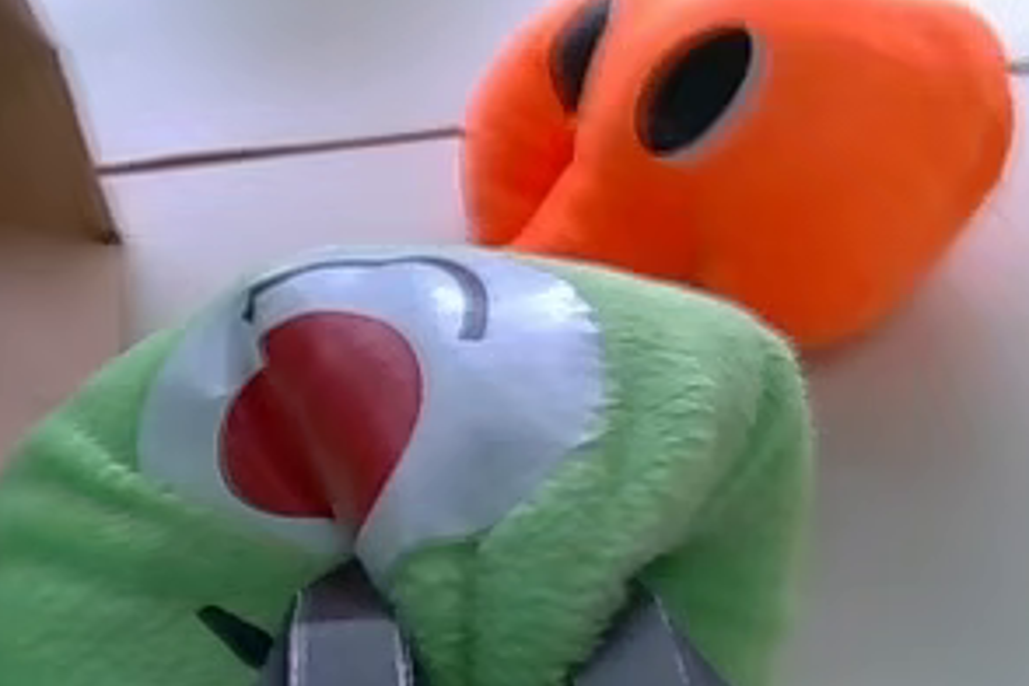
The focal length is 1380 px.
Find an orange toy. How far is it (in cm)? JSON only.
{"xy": [768, 131], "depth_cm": 19.3}
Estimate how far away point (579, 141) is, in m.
0.21
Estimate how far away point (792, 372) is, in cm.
10.2
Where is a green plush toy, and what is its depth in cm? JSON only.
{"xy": [530, 435], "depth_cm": 9.1}
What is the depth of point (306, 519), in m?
0.10
